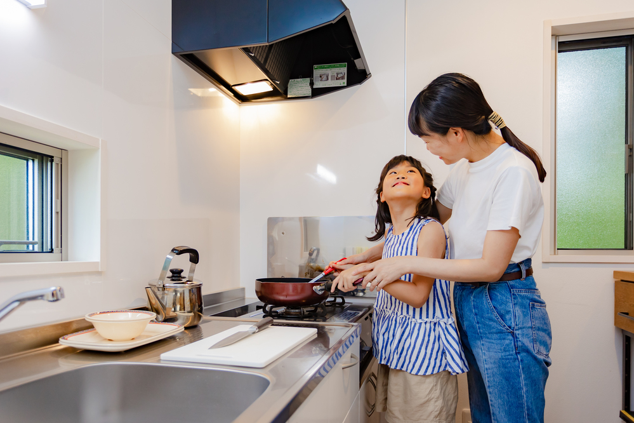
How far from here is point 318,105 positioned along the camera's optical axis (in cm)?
183

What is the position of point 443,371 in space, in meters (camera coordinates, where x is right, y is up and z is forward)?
(0.32, -0.40, 1.05)

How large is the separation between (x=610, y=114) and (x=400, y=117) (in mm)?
867

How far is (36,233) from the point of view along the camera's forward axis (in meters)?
0.98

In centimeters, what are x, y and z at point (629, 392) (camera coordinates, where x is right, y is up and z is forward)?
(116, -67, 157)

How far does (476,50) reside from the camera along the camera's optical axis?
5.62ft

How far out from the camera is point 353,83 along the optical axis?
1.79 metres

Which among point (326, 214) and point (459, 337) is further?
point (326, 214)

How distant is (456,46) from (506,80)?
244 mm

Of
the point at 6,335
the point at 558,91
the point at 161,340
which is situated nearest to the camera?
the point at 6,335

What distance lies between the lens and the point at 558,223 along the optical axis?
1755 millimetres

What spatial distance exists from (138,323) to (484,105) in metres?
0.94

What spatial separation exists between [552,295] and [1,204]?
5.79 feet

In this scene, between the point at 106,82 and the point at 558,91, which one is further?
the point at 558,91

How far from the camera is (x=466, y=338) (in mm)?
1132

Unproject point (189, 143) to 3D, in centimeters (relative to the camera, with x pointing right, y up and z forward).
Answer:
(-44, 24, 147)

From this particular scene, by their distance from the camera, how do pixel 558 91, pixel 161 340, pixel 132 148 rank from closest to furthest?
pixel 161 340, pixel 132 148, pixel 558 91

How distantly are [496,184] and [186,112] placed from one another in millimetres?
1019

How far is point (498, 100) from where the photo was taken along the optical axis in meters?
1.69

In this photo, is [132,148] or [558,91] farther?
[558,91]

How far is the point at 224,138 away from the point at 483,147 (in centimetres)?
106

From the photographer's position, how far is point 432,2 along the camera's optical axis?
1763 millimetres

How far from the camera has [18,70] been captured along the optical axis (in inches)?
32.6
